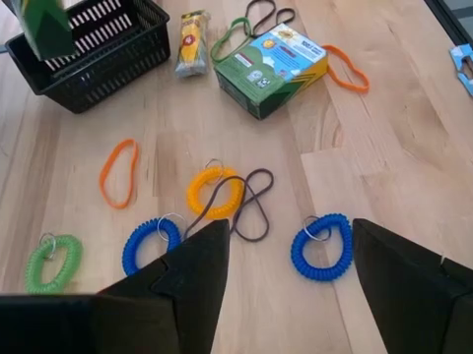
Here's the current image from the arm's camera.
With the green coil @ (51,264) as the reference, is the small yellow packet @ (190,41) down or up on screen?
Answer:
up
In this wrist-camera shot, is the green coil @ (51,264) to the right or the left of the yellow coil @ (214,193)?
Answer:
left
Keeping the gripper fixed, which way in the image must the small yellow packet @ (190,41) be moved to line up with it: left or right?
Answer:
right
